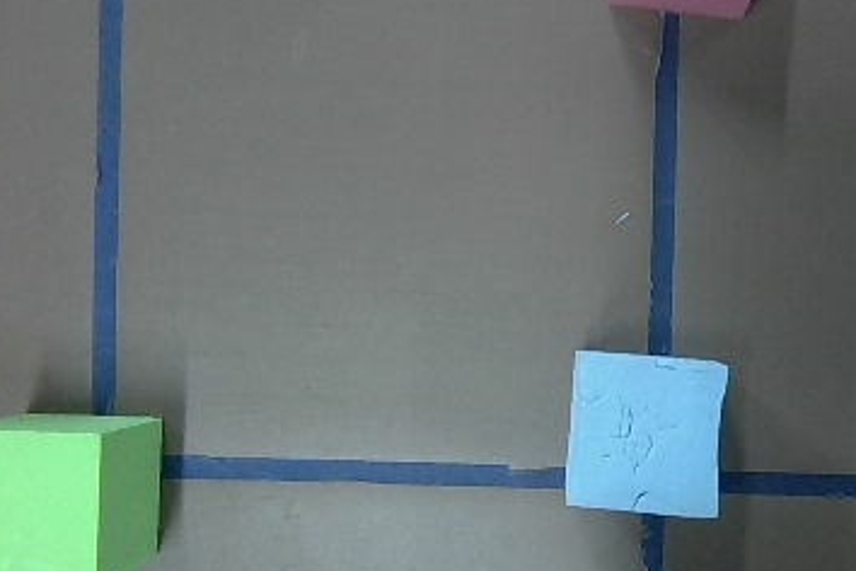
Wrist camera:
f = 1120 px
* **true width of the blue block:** 55 mm
